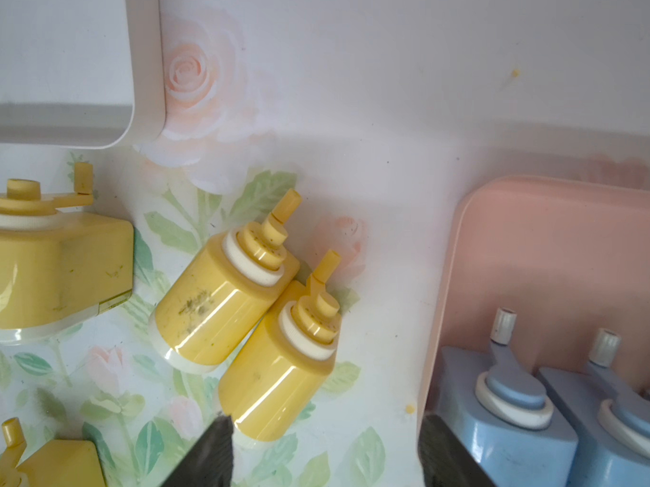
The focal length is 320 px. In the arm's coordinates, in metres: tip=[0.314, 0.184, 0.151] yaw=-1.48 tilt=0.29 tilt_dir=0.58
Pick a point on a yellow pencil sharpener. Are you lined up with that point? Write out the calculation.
Yellow pencil sharpener: pixel (50, 262)
Going straight down, the gripper lands at: (355, 279)
Error right in the picture ≈ -0.173 m
Error up in the picture ≈ 0.022 m
Picture right, in the arm's axes = (cos(yaw), sin(yaw)) = (cos(-1.48), sin(-1.48)) = (0.091, -0.996)
Picture up, in the arm's axes = (-sin(yaw), cos(yaw)) = (0.996, 0.091)
Move = error right * picture right + error up * picture up = -0.173 * (0.091, -0.996) + 0.022 * (0.996, 0.091) = (0.006, 0.174) m
Target = tip + move = (0.314, 0.184) + (0.006, 0.174) = (0.320, 0.358) m
Distance to move = sqrt(0.006^2 + 0.174^2) = 0.174 m
Lined up (within 0.02 m)? 0.174 >= 0.02, so no
